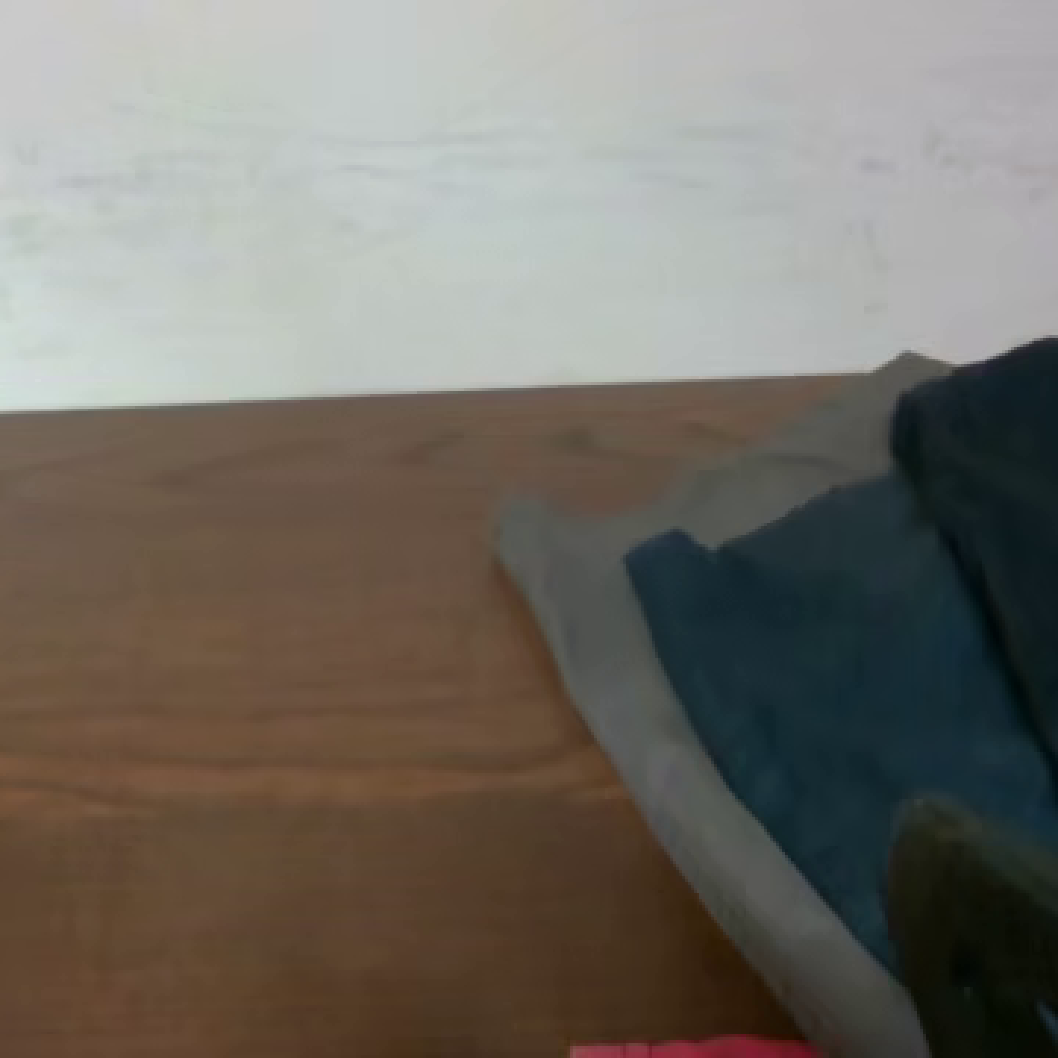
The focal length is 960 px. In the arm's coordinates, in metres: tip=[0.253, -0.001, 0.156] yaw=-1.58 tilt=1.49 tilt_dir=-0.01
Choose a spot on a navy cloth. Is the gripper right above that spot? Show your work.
Navy cloth: at (818, 630)
Where the gripper would land: below the picture
Gap right in the picture ≈ 0.135 m
Gap up in the picture ≈ 0.211 m
Picture right, in the arm's axes = (cos(yaw), sin(yaw)) = (cos(-1.58), sin(-1.58)) = (-0.009, -1.000)
Picture up, in the arm's axes = (-sin(yaw), cos(yaw)) = (1.000, -0.009)
Move = gap right * picture right + gap up * picture up = 0.135 * (-0.009, -1.000) + 0.211 * (1.000, -0.009) = (0.210, -0.137) m
New position = tip + move = (0.253, -0.001) + (0.210, -0.137) = (0.463, -0.138) m
Distance to move = sqrt(0.210^2 + (-0.137)^2) = 0.251 m
Lined up (within 0.02 m)? 0.251 >= 0.02, so no
